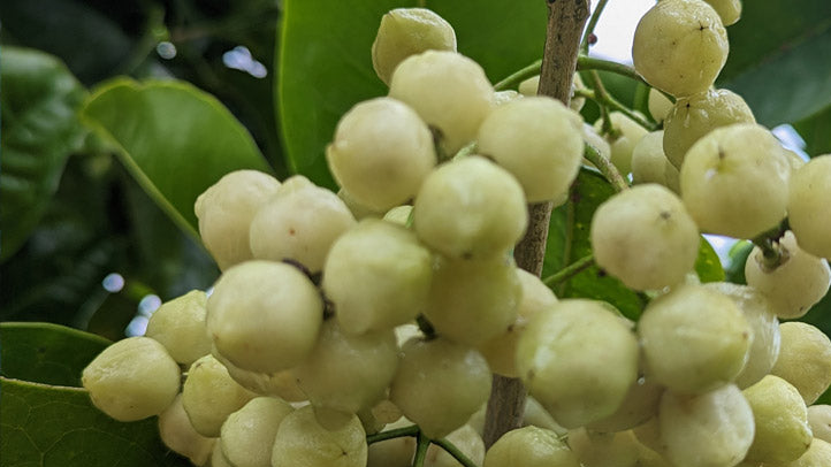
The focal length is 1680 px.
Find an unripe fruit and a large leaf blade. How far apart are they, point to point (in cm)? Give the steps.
Unripe fruit: at (578, 360), depth ~ 15.8 cm
Large leaf blade: at (172, 140), depth ~ 26.1 cm
Offset across the image ~ 6.9 cm
Depth offset = 26.1 - 15.8 = 10.3 cm
Total distance = sqrt(offset across the image**2 + depth offset**2) = sqrt(6.9**2 + 10.3**2) = 12.4 cm
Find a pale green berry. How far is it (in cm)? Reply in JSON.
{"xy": [264, 315], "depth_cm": 16.1}
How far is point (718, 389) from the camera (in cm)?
16.4
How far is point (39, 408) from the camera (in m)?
0.199
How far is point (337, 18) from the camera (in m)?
0.243
